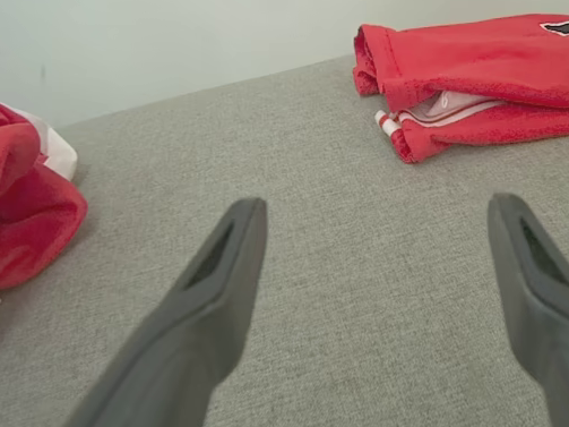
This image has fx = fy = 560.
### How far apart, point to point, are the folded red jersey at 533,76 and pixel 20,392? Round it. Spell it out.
thirty centimetres

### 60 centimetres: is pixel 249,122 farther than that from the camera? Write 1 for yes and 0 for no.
0

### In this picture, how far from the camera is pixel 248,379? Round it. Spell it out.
twenty-three centimetres

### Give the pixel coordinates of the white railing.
white railing not visible

